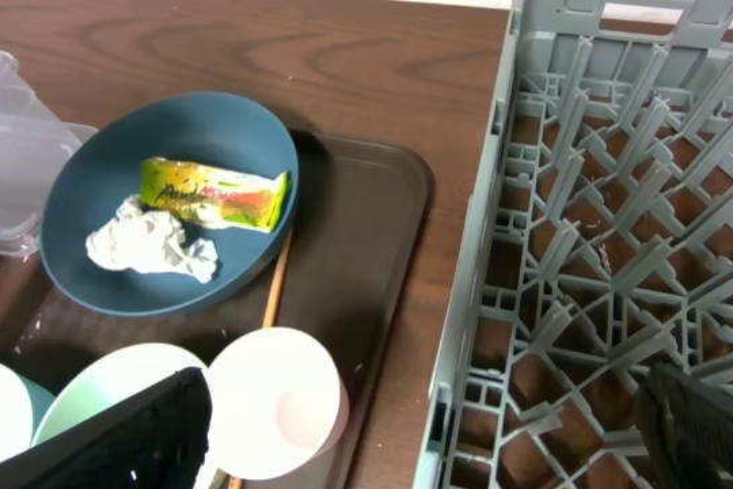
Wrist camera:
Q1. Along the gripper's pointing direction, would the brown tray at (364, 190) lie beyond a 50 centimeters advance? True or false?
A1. false

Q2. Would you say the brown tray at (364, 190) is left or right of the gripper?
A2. left

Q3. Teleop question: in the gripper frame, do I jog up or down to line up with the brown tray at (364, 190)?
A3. down

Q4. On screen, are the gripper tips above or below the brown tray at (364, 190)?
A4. below

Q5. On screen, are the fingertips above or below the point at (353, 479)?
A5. above

